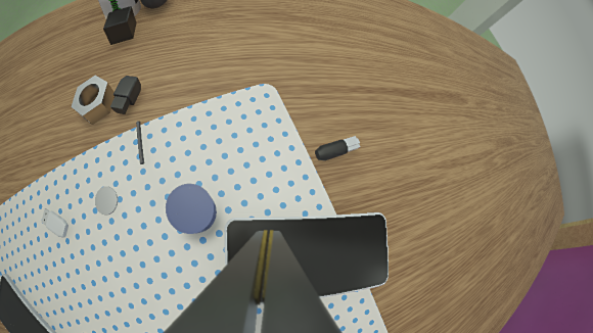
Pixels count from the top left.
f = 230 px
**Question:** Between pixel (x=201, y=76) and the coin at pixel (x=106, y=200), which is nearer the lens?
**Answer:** The coin at pixel (x=106, y=200)

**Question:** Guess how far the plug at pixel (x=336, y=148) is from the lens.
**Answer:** Approximately 20.5 cm

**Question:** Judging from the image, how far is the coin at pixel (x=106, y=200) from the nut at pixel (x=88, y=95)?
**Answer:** Approximately 11.0 cm

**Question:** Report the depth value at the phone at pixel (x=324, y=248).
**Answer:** Approximately 17.9 cm

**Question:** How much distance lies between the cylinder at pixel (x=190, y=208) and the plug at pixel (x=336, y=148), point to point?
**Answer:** Approximately 13.2 cm

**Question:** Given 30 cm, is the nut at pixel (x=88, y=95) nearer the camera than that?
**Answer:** Yes

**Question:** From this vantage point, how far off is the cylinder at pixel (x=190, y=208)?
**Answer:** Approximately 14.2 cm

